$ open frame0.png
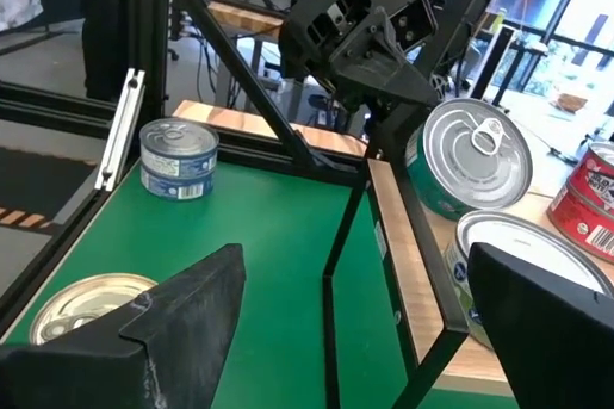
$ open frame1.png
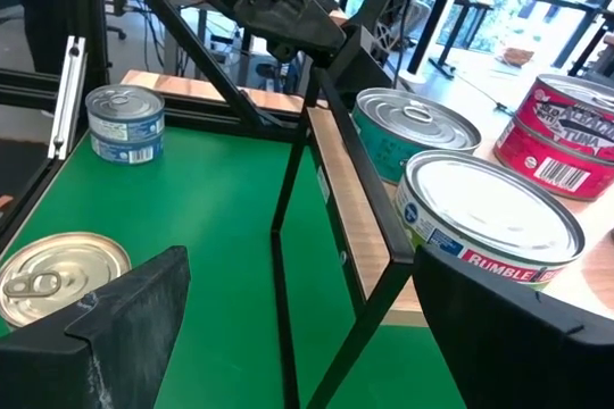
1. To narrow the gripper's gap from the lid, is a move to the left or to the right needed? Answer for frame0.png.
Left
